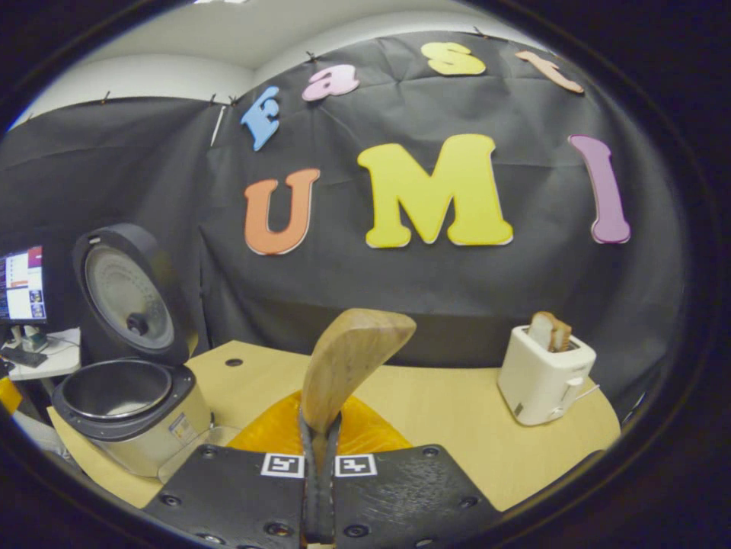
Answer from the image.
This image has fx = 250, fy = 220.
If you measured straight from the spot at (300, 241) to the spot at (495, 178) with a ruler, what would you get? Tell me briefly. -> Just about 57.4 centimetres.
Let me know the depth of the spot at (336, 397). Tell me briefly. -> The camera is 9.3 centimetres from the spot at (336, 397).
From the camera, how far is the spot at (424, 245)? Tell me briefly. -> Its depth is about 56.0 centimetres.
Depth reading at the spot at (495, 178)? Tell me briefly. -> About 46.2 centimetres from the camera.
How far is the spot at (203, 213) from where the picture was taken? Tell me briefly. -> 87.1 centimetres, roughly.
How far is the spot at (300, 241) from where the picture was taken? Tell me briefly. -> About 70.6 centimetres.
